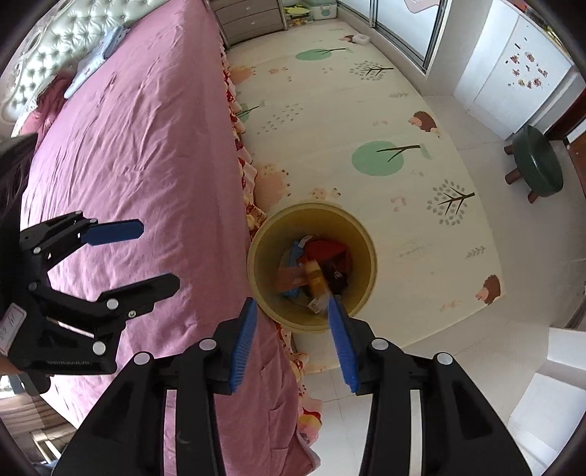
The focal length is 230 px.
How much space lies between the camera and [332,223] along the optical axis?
55.6 cm

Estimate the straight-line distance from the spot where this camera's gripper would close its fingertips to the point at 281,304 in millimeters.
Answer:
466

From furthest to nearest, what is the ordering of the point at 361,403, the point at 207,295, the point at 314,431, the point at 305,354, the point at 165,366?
1. the point at 361,403
2. the point at 305,354
3. the point at 314,431
4. the point at 207,295
5. the point at 165,366

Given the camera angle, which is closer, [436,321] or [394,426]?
[394,426]

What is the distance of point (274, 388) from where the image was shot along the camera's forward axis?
335mm

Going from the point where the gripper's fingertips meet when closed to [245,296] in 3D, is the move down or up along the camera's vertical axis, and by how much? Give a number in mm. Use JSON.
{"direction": "down", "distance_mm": 52}

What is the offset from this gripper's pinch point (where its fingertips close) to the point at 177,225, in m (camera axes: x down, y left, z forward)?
(-0.065, 0.158, 0.153)

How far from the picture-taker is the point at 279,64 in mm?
928

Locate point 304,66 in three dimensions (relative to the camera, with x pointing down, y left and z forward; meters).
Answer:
(-0.945, -0.070, 0.902)

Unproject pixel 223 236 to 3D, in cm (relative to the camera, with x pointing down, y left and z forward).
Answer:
(-1.5, 11.0, 35.2)

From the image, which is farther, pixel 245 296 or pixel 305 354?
pixel 305 354

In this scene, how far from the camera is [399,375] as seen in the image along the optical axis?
0.060 m

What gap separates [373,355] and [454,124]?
118.6cm

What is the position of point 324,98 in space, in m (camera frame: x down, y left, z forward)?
(-0.662, -0.147, 0.848)

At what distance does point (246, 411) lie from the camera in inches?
9.84

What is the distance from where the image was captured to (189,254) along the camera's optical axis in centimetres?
27.9

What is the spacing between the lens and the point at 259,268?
506 mm

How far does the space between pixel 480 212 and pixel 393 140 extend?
472 millimetres

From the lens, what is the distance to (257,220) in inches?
24.57

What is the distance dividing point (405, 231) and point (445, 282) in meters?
0.243

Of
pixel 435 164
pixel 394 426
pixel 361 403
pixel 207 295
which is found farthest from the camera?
pixel 435 164

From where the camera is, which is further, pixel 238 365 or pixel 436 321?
pixel 436 321

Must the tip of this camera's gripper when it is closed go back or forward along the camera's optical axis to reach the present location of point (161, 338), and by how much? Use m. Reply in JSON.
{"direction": "forward", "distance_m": 0.118}

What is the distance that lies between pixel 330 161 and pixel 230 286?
648 millimetres

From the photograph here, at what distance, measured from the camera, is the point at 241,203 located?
488 mm

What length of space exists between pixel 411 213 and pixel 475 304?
1.474 feet

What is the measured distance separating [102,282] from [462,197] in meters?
1.115
